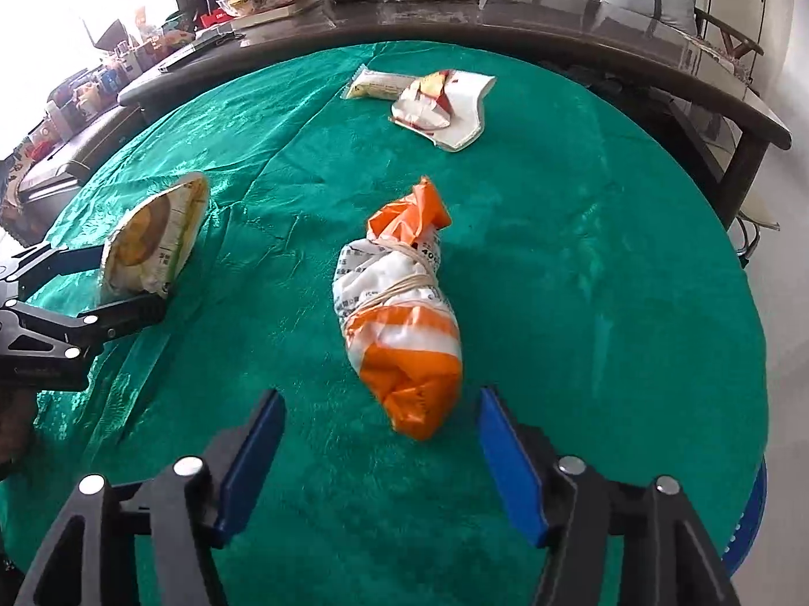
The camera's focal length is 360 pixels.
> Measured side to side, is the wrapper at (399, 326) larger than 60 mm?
no
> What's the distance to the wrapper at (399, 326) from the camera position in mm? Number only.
116
